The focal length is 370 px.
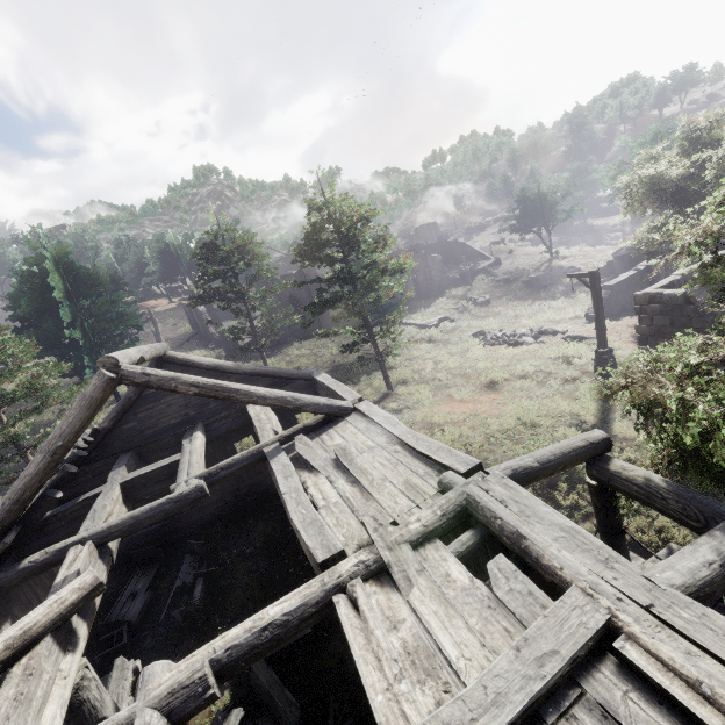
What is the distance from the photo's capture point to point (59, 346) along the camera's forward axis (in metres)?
23.1

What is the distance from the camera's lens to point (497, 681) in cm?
318

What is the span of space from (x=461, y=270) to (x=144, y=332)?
146 ft

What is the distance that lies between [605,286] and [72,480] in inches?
1274

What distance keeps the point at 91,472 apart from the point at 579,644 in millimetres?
13099

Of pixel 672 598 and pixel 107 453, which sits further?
pixel 107 453

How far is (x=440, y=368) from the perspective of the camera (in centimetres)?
2195

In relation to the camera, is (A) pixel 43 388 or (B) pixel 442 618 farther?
(A) pixel 43 388

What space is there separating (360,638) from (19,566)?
7.41m

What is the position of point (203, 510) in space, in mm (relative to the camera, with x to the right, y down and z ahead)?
(-5620, 5249, 13148)

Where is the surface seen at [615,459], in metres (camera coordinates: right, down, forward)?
(4.20, 1.61, 6.19)

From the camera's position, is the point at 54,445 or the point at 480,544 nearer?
the point at 480,544

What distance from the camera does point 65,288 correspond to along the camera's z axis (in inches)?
870

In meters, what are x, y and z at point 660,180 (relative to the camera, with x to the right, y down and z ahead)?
(16.57, -10.11, 20.75)

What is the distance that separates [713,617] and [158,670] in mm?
5507

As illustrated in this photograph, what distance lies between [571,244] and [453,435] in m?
74.1

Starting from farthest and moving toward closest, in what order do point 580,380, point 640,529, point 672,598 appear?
1. point 580,380
2. point 640,529
3. point 672,598

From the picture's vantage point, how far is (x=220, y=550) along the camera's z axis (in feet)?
40.2

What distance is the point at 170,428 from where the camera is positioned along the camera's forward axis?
40.1 ft

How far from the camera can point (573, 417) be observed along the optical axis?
46.7 ft

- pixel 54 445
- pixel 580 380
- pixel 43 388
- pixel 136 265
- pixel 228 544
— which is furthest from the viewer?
pixel 136 265

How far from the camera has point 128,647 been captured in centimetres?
931

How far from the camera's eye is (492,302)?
37651mm
